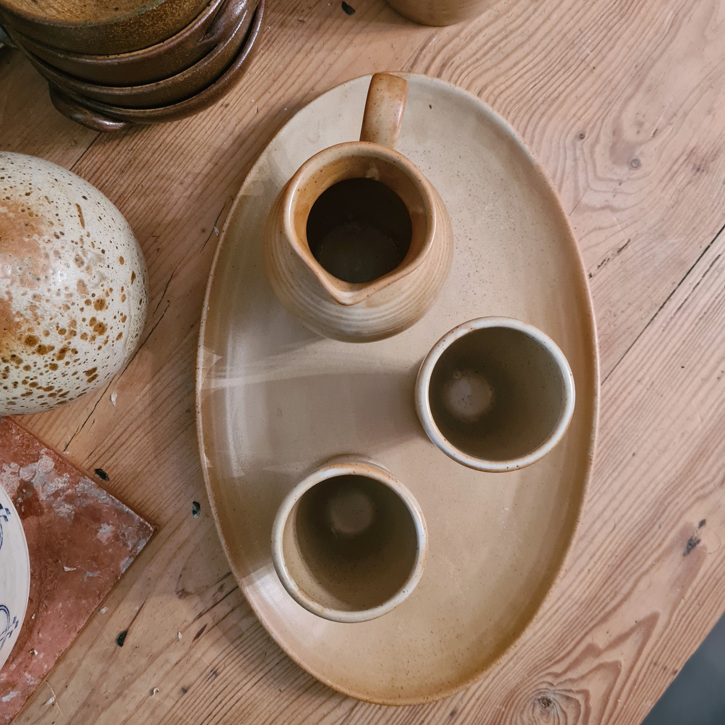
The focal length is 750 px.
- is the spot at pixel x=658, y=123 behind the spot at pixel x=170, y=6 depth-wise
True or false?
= true
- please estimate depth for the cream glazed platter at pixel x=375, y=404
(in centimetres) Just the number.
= 42.9
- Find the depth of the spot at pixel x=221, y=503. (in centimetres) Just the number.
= 43.0
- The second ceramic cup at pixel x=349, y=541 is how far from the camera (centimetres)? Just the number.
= 43.0
